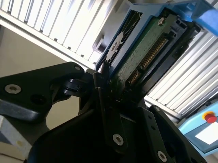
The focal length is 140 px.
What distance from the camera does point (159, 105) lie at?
1.504ft

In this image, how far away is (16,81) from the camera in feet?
0.236

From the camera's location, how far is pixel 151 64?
0.096 metres

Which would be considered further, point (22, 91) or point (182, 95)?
point (182, 95)

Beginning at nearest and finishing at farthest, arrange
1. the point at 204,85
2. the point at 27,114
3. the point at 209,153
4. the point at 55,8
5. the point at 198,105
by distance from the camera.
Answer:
1. the point at 27,114
2. the point at 55,8
3. the point at 204,85
4. the point at 198,105
5. the point at 209,153

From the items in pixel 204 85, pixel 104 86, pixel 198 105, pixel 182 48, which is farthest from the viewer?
pixel 198 105

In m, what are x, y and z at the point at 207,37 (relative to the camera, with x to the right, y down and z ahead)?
(0.255, -0.111, 0.342)

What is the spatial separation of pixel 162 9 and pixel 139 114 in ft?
0.257

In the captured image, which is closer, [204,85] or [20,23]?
[20,23]

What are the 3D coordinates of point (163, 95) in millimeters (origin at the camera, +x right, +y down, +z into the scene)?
(179, 47, 438)

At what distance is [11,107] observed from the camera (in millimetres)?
61

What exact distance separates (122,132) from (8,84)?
6.4cm

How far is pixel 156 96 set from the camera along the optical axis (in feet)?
1.452

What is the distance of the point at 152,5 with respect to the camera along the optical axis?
11.2 centimetres

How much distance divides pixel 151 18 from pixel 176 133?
90 millimetres

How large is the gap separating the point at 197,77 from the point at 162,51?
15.10 inches

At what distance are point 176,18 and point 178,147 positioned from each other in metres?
0.083

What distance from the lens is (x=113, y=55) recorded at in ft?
0.502

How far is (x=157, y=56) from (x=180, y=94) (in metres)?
0.399

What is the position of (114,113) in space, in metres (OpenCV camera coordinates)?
(0.004, 0.020, 0.085)

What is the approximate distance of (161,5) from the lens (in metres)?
0.097

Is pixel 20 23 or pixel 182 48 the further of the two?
pixel 20 23

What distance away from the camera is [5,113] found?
62mm
